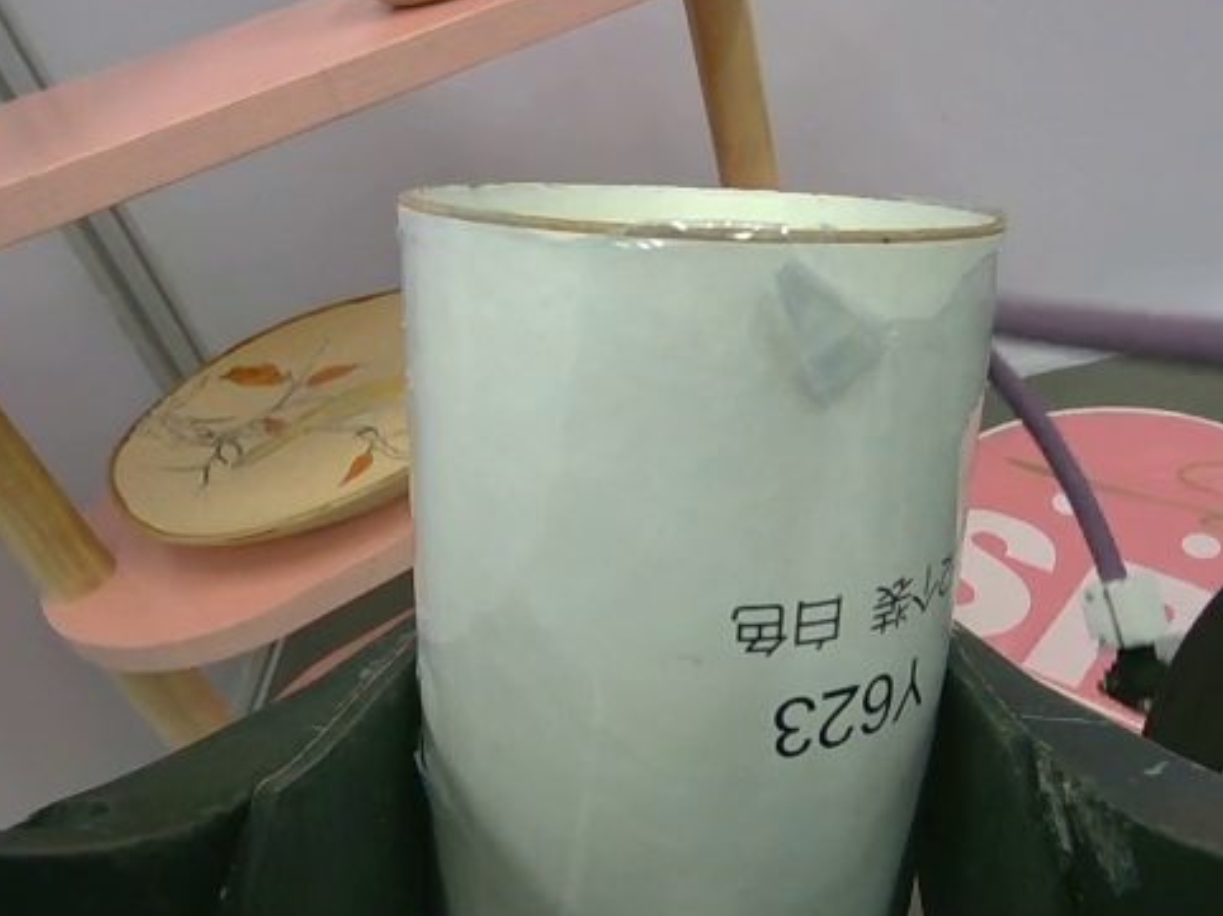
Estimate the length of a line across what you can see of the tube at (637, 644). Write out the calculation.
Real span ≈ 5.4 cm
Endpoints: (419, 644), (947, 644)
Span in the image = 947 − 419 = 528 px
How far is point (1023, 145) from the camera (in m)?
0.661
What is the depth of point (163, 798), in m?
0.078
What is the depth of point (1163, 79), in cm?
63.9
